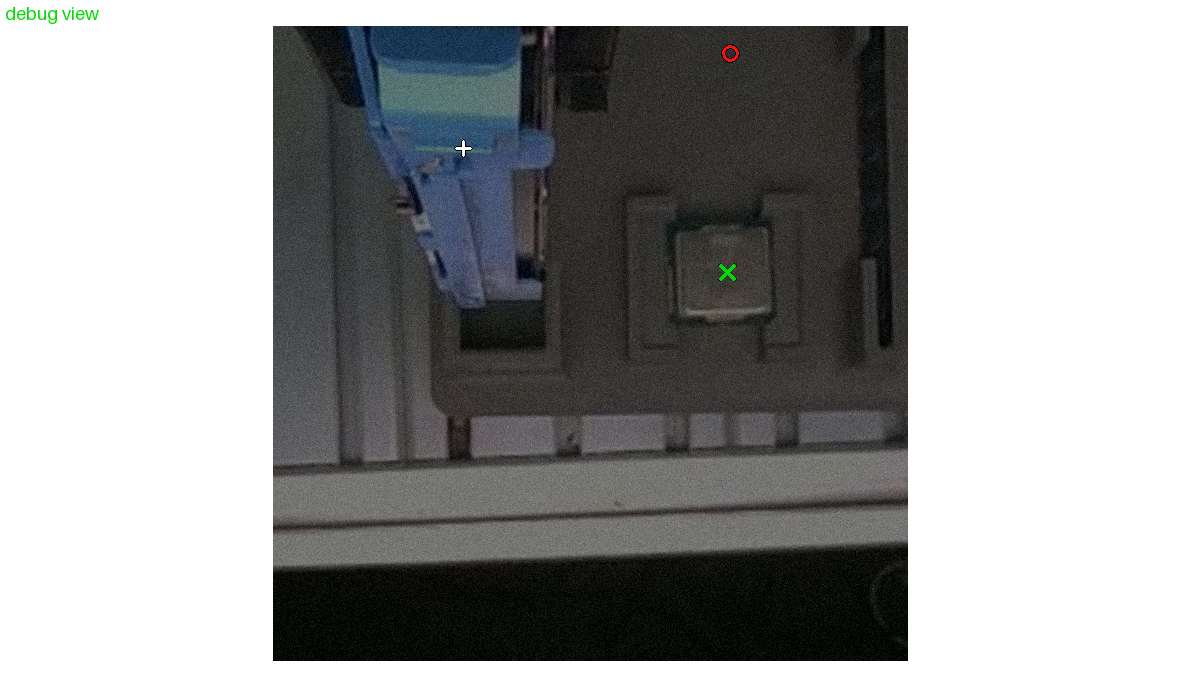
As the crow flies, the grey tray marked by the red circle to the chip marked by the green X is 8.4cm.
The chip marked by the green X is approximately 3.8cm in width.
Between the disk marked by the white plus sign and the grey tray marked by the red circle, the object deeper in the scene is the grey tray.
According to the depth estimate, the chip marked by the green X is 36.3cm from the camera.
